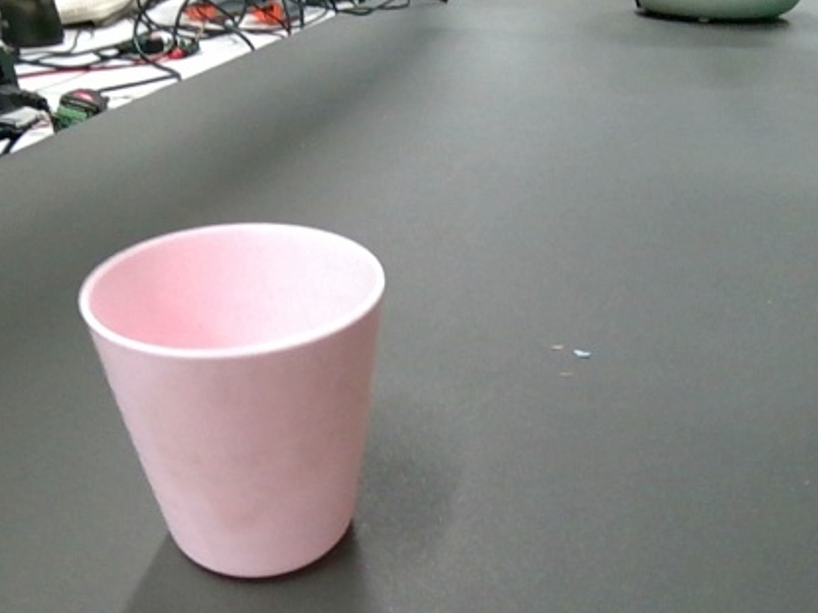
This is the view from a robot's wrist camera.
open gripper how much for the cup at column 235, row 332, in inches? Approximately 2.6 in.
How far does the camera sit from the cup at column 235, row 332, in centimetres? Around 23.3 cm.
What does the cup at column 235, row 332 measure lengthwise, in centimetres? Around 10.0 cm, longest side.
